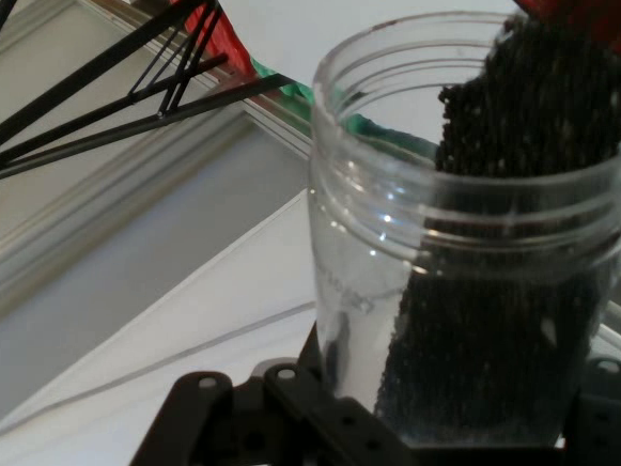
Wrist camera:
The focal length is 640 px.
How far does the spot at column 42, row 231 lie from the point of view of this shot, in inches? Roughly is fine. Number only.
40
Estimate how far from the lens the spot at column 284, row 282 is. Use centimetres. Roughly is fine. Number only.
76
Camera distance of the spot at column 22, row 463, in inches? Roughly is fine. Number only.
29
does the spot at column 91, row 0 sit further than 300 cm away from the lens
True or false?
False.
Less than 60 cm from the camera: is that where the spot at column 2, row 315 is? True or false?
False.
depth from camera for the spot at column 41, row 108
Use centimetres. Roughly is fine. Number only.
80
